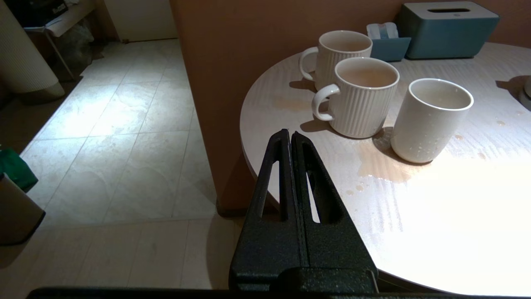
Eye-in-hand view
- What does the cup at column 362, row 89 measure across?
- 93 mm or so.
- Report the longest visible dimension of the cup at column 362, row 89.
- Roughly 131 mm.
